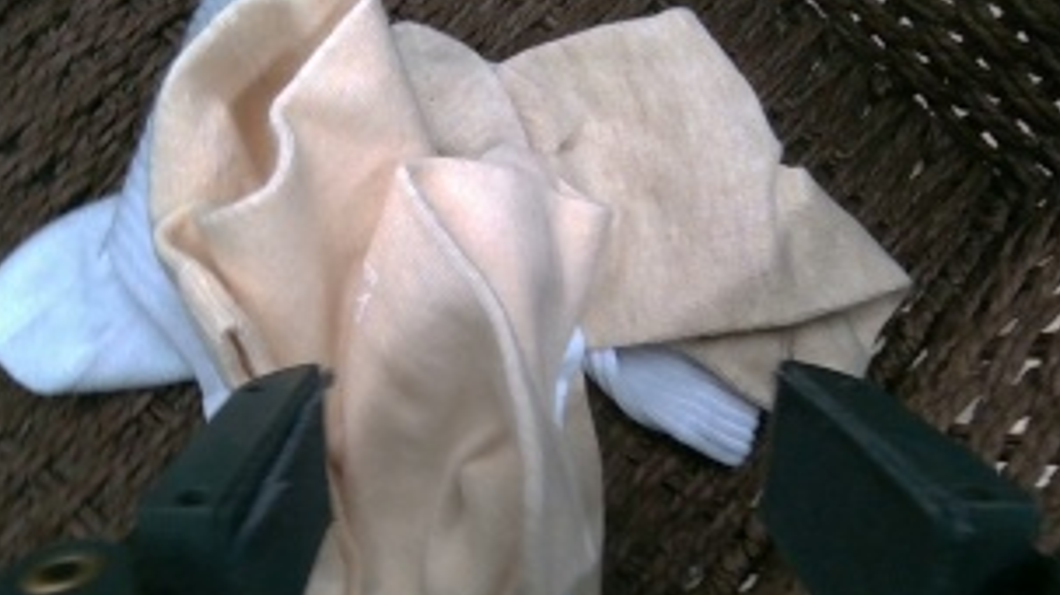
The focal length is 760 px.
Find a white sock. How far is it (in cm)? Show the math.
Position in the image: (673, 397)
Edges: (655, 430), (689, 361)
Size in pixels = √((689 − 655)² + (430 − 361)²) = 77 px
Physical size ≈ 1.9 cm
Depth = focal length × physical size / size in pixels = 760 × 1.9 / 77 = 18.8 cm
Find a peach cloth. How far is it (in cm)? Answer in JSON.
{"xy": [432, 204], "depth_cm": 14.0}
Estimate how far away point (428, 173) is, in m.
0.14
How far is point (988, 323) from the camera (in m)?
0.18
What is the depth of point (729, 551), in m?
0.19
